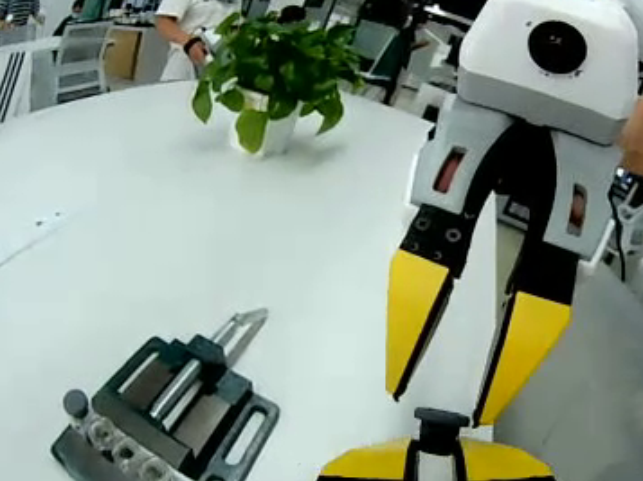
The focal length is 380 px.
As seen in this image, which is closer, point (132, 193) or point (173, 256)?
point (173, 256)

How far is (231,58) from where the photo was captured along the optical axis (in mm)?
665

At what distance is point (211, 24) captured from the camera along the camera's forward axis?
1.36m

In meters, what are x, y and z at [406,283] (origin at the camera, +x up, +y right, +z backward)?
(-0.015, 0.029, -0.127)

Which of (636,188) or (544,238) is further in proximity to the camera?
(636,188)

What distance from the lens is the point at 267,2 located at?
553.1 centimetres

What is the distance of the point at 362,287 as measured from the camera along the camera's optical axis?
46.5 cm

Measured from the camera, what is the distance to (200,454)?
0.22 meters

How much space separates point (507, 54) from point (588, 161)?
0.06 meters

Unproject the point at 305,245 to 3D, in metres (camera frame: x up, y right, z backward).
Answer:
(-0.007, -0.022, -0.518)

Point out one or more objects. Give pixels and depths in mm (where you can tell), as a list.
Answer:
- dark vise [209,429]: 236 mm
- small dark rubber stopper [440,426]: 109 mm
- grey mesh chair [642,381]
- potted plant [272,71]: 659 mm

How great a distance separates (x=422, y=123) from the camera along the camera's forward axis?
62.74 inches

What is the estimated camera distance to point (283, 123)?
0.74 m

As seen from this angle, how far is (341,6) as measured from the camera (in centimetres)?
512.8

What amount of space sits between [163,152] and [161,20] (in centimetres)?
101.0

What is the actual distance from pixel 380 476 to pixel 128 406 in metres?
0.21

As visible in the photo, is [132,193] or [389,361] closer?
[389,361]

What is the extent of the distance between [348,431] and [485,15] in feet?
0.97
